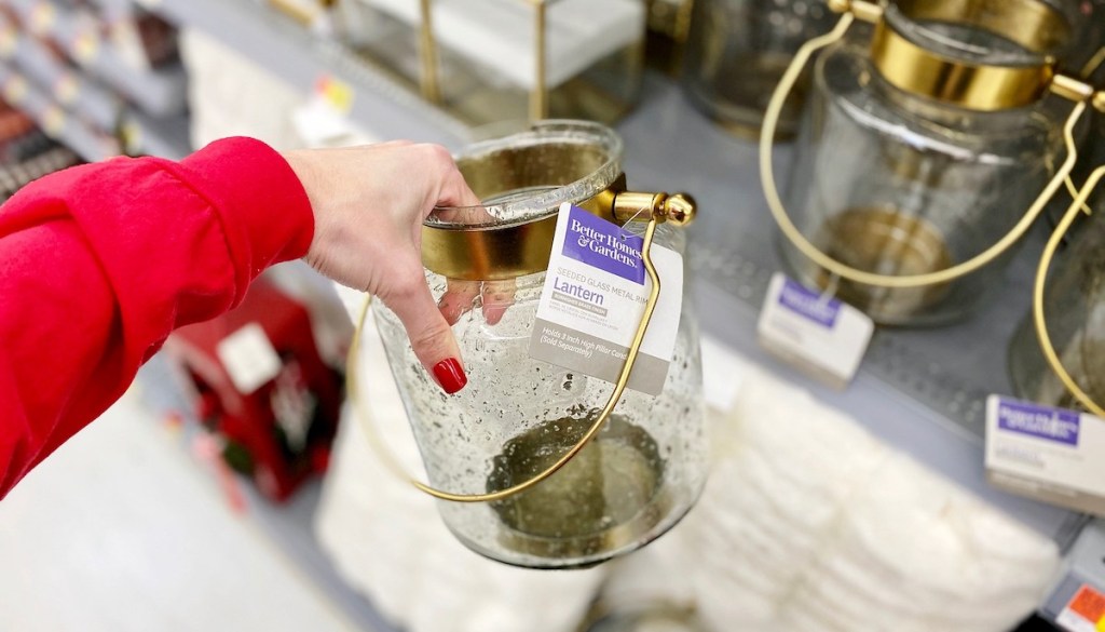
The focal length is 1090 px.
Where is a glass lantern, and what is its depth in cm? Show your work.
Pixel: (536, 391)
Endpoints: (516, 135), (569, 567)
Size in pixels = √((569 - 516)² + (567 - 135)²) = 435 px
True size ≈ 22.9 cm
Depth = focal length · true size / size in pixels = 1090 · 22.9 / 435 = 57.4 cm
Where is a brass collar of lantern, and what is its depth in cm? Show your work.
Pixel: (540, 231)
Endpoints: (422, 242), (687, 196)
Size in pixels = √((687 - 422)² + (242 - 196)²) = 269 px
True size ≈ 12.5 cm
Depth = focal length · true size / size in pixels = 1090 · 12.5 / 269 = 50.7 cm
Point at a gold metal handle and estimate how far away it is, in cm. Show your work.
Pixel: (856, 271)
Endpoints: (763, 145), (1027, 228)
Size in pixels = √((1027 - 763)² + (228 - 145)²) = 277 px
True size ≈ 17.9 cm
Depth = focal length · true size / size in pixels = 1090 · 17.9 / 277 = 70.4 cm
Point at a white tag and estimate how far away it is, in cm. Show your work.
Pixel: (606, 303)
Endpoints: (571, 205), (640, 391)
Size in pixels = √((640 - 571)² + (391 - 205)²) = 198 px
True size ≈ 9.0 cm
Depth = focal length · true size / size in pixels = 1090 · 9.0 / 198 = 49.5 cm
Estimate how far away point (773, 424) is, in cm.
78.7
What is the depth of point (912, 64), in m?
0.66
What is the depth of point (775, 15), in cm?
94.9
